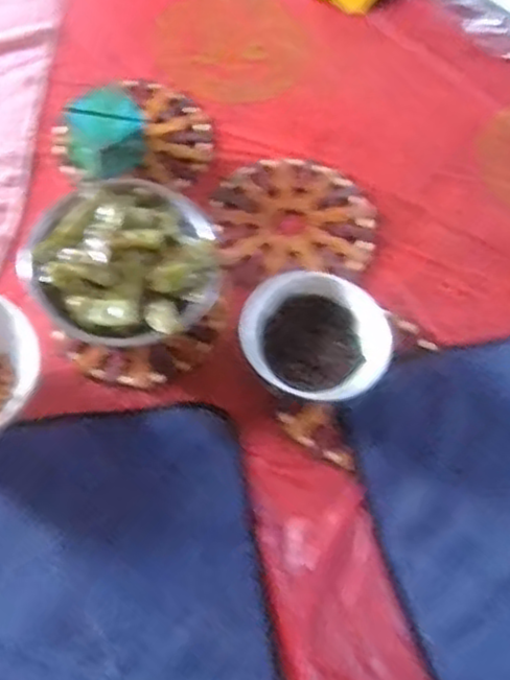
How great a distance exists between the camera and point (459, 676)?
605mm

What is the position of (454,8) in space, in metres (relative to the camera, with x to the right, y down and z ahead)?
(0.227, -0.384, 0.912)

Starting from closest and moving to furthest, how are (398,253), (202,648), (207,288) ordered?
1. (202,648)
2. (207,288)
3. (398,253)

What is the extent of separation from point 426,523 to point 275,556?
0.445 ft

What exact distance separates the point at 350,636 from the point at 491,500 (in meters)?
0.171

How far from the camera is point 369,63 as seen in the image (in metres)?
0.897

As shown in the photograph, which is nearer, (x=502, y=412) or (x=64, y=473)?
(x=64, y=473)

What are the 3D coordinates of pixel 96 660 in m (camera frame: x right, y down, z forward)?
(-0.125, 0.251, 0.577)

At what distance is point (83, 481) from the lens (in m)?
0.631

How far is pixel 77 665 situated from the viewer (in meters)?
0.576

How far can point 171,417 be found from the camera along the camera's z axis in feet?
2.173

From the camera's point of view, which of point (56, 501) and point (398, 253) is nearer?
point (56, 501)

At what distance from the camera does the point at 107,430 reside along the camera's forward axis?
2.125 ft

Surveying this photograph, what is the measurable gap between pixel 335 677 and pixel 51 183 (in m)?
0.532

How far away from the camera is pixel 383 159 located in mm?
840

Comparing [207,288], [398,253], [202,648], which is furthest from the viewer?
[398,253]

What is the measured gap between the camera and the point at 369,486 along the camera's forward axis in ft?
2.189

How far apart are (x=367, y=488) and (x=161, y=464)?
0.589 ft

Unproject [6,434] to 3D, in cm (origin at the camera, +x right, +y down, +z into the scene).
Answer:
(-21.8, 8.3, 64.1)

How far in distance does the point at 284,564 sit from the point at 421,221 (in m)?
0.378

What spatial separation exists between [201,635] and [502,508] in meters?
0.279

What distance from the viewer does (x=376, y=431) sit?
26.88 inches

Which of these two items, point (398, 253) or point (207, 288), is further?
point (398, 253)
